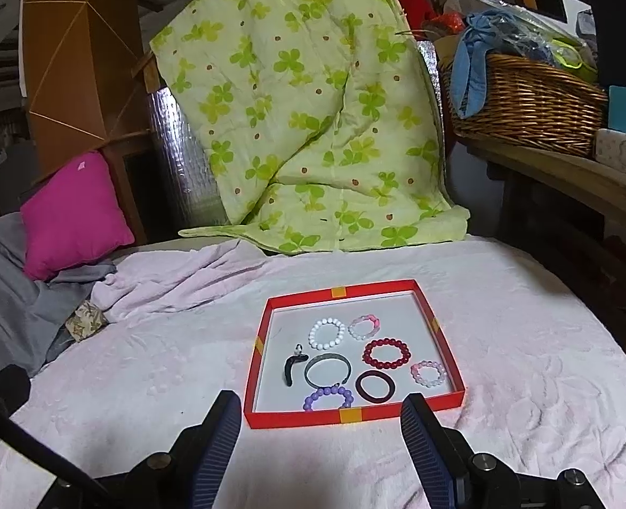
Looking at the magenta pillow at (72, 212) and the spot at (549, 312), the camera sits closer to the spot at (549, 312).
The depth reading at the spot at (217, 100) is 979 millimetres.
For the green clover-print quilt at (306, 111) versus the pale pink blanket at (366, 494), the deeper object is the green clover-print quilt.
